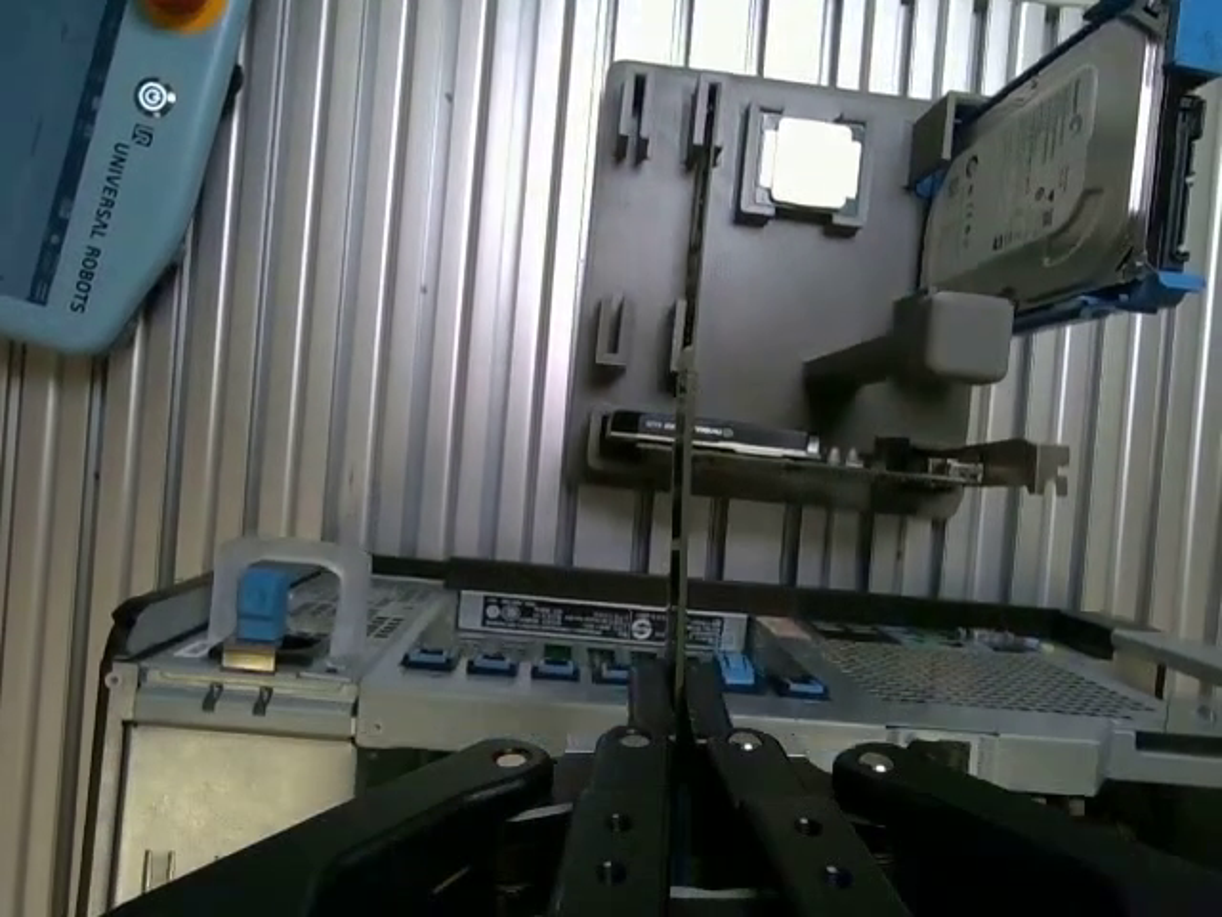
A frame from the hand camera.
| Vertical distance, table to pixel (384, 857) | 304mm |
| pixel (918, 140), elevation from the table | 22mm |
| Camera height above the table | 388mm |
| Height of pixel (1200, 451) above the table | 0mm |
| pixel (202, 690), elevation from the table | 165mm |
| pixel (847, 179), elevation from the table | 24mm |
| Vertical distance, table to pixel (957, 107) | 46mm |
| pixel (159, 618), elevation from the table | 152mm |
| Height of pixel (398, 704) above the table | 167mm |
